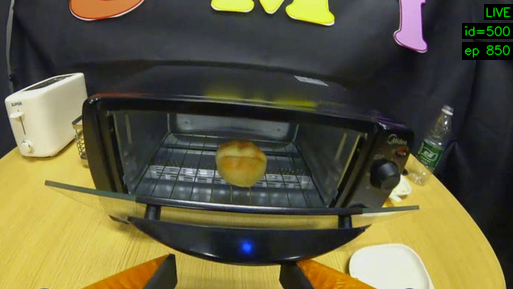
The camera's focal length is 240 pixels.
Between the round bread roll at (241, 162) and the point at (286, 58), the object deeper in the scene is the point at (286, 58).
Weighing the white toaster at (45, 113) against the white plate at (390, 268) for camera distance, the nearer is the white plate.
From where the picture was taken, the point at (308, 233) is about 0.122 m away.
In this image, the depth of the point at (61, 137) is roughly 0.356 m.
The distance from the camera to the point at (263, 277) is 0.213 m.
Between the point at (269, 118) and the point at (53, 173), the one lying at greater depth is the point at (53, 173).
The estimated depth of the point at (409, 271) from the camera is 0.212 m.
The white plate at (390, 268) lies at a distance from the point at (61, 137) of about 0.622 m.
